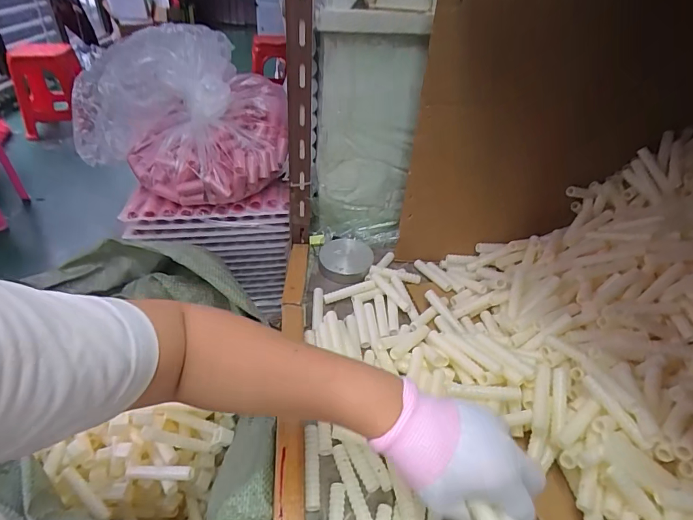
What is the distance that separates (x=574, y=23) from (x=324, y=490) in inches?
26.15

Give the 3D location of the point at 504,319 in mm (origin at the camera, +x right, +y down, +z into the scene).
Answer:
(208, 78, 539)

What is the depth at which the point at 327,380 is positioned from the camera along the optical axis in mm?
308

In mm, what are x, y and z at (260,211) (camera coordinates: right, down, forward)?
(-150, -85, 715)

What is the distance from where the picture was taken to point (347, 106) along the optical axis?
61.2 cm

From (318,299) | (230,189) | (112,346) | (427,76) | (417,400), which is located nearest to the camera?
(112,346)

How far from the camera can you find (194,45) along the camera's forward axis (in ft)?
2.353

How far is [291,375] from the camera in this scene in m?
0.320

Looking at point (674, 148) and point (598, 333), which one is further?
point (674, 148)

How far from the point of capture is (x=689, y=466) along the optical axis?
0.377m

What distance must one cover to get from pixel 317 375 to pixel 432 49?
39.3 cm

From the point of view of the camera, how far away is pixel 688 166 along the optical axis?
57.3 centimetres

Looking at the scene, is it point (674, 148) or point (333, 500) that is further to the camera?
point (674, 148)

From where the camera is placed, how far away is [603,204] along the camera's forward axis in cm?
60.8

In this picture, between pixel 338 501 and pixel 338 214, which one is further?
pixel 338 214

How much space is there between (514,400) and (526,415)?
0.024 metres

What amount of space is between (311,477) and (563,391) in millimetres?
282

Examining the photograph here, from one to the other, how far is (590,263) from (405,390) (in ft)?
1.312

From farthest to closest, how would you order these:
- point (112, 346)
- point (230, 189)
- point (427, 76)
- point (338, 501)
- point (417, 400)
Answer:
point (230, 189) → point (427, 76) → point (338, 501) → point (417, 400) → point (112, 346)

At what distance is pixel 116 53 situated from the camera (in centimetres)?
73.6

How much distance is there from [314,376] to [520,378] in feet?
0.864

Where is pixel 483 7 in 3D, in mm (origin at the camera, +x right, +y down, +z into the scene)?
(152, -280, 455)

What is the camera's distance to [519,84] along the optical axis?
0.595 m
